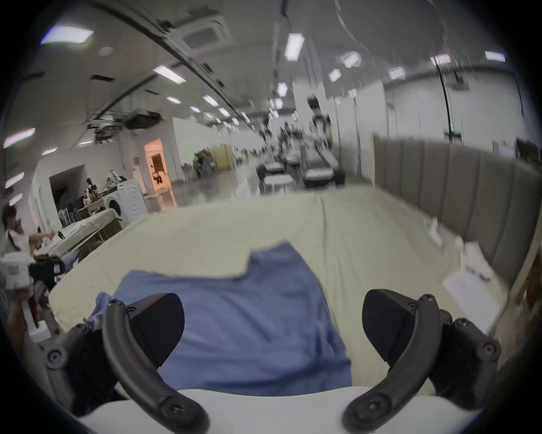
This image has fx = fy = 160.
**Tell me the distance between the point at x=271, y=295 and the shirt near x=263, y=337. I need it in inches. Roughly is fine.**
My estimate is 4in.

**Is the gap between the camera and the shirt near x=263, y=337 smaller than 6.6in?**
Nope.

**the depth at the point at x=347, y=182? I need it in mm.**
Looks like 2854mm.

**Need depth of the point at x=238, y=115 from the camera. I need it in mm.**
7051mm or so.

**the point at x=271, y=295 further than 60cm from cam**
Nope.

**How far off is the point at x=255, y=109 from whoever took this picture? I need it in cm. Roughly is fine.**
Estimated at 716cm.

